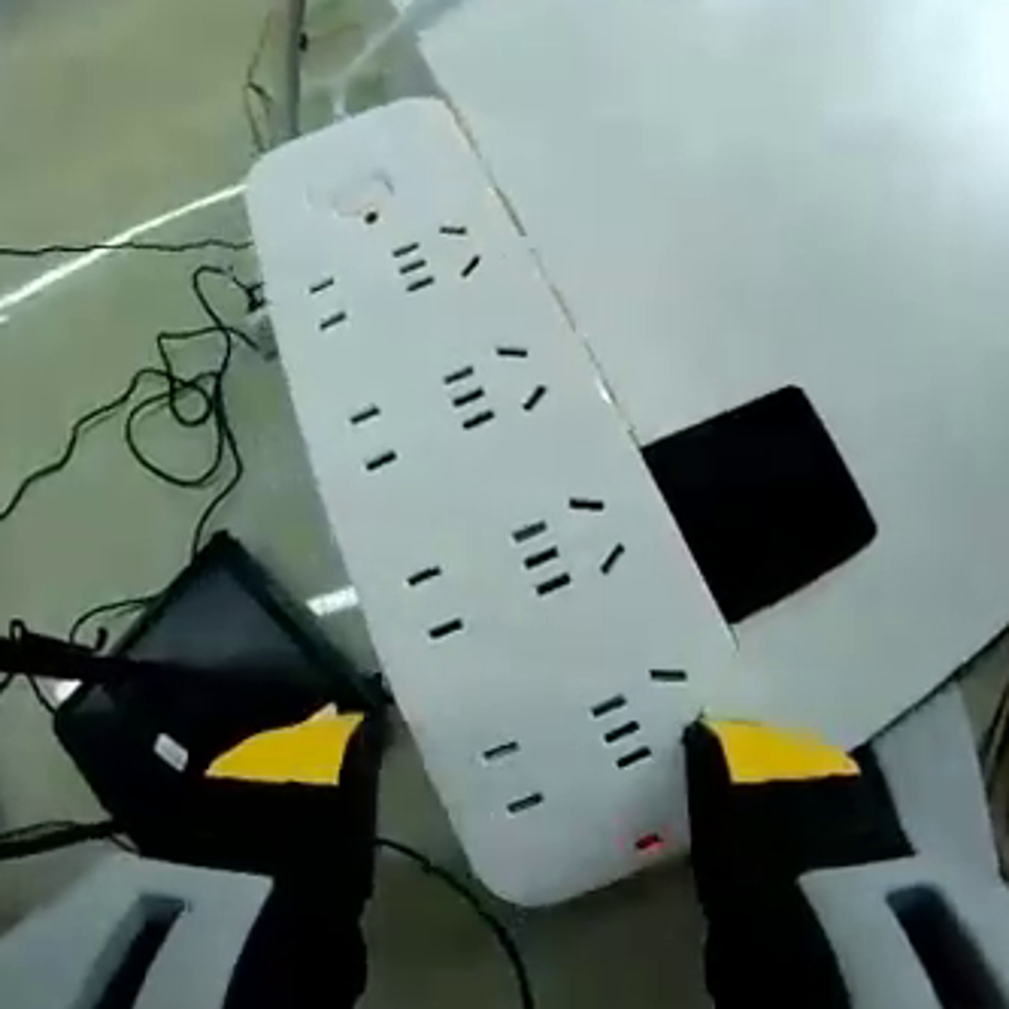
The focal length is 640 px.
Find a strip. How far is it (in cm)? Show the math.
Location: (471, 483)
Opposite edges: (344, 559), (630, 434)
Size in the image = √((630 − 344)² + (559 − 434)²) = 312 px
Real size ≈ 7.2 cm
Distance from the camera = focal length × real size / size in the image = 640 × 7.2 / 312 = 14.8 cm
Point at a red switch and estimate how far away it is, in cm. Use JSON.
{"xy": [649, 846], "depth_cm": 11.2}
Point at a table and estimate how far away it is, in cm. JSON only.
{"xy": [937, 189], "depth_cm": 21.1}
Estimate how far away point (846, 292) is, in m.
0.185
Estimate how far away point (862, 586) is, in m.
0.148
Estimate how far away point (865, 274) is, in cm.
18.9
